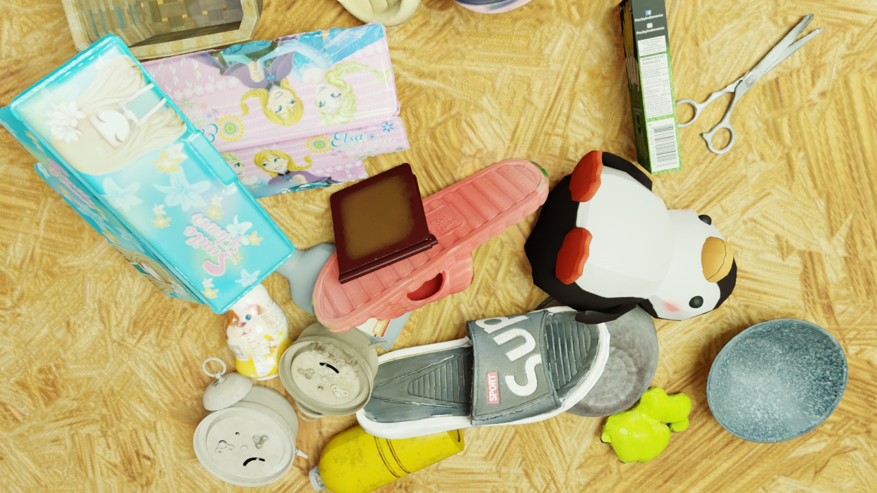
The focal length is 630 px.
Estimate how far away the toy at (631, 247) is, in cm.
59.1
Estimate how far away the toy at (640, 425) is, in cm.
67.5
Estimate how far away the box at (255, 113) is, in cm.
55.6
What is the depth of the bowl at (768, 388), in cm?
64.2
